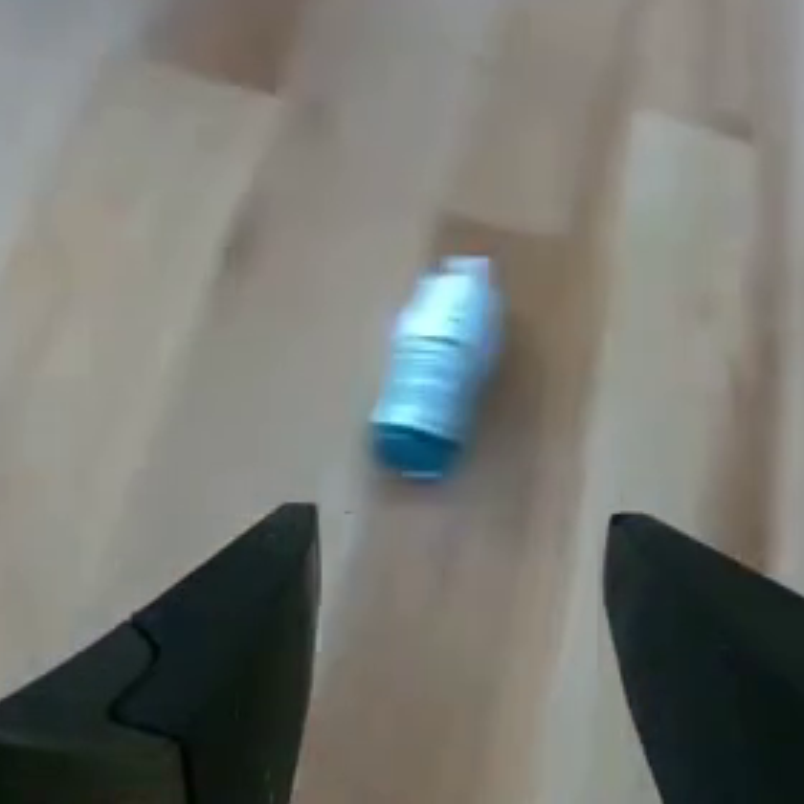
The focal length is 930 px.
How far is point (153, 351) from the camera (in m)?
0.19
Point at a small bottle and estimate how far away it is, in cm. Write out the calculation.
Pixel: (443, 343)
Opposite edges: (391, 349), (487, 381)
Size in the image = sqrt((487 - 391)**2 + (381 - 349)**2) = 101 px
Actual size ~ 2.1 cm
Distance = focal length * actual size / size in the image = 930 * 2.1 / 101 = 19.3 cm
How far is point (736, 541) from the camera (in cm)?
19.7
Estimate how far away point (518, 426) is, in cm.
20.0
